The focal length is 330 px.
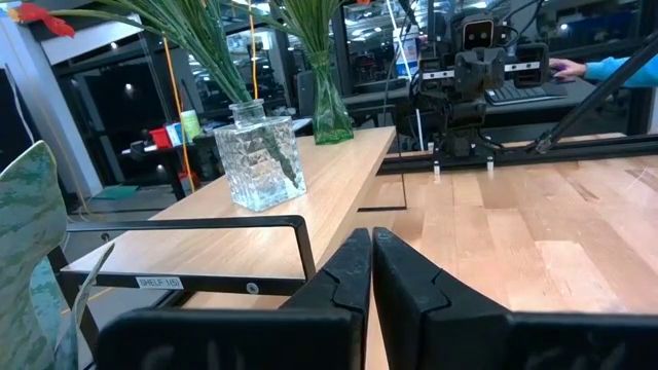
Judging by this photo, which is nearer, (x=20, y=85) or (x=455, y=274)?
(x=455, y=274)

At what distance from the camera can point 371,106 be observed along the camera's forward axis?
1.092m

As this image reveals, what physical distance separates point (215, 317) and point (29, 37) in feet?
15.057

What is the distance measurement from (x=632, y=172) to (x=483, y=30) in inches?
13.98

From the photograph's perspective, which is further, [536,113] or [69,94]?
[69,94]

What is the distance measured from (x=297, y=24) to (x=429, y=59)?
23.7 cm

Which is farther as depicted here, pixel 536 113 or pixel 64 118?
pixel 64 118

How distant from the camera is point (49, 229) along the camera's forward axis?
158 millimetres

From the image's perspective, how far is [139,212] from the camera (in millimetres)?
3181

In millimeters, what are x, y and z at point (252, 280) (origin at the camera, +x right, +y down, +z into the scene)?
(-45, 52, 187)

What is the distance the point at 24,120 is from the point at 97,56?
2.980 feet

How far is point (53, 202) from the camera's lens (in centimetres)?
15.9

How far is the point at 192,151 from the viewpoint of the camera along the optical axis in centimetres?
228.7

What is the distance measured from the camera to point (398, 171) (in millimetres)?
772

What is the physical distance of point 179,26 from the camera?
0.837 ft

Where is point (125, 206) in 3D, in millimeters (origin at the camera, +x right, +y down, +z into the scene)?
(-2120, 186, 3401)

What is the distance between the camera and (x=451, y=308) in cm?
5.8
